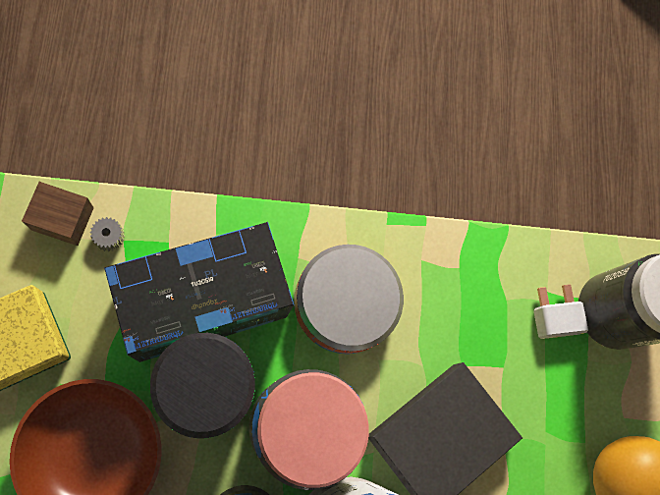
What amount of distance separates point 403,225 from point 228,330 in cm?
17.9

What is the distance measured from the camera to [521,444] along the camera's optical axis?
0.595 metres

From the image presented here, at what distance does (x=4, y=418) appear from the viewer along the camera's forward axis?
545 mm

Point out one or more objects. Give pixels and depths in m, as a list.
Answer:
- block [58,213]: 0.557 m
- box [445,435]: 0.560 m
- jar [309,429]: 0.470 m
- can [202,385]: 0.453 m

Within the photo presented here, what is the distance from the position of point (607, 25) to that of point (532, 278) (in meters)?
1.280

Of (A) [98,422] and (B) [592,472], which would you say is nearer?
(A) [98,422]

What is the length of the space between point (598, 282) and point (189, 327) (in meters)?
0.332

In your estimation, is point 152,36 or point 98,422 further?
point 152,36

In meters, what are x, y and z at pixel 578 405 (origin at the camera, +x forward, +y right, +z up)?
(0.609, 0.206, -0.131)

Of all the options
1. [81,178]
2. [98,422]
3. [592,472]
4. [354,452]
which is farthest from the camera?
[81,178]

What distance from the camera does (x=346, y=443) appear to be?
1.545 ft

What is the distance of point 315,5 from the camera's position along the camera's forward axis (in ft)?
5.265

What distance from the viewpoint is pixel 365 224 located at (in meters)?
0.619

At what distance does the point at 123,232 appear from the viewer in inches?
23.01

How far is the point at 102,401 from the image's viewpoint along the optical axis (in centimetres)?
54.9

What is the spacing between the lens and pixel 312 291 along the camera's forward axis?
564mm

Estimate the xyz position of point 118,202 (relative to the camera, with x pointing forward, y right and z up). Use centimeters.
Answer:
(59.5, -17.5, 3.7)

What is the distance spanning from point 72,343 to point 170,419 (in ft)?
0.529
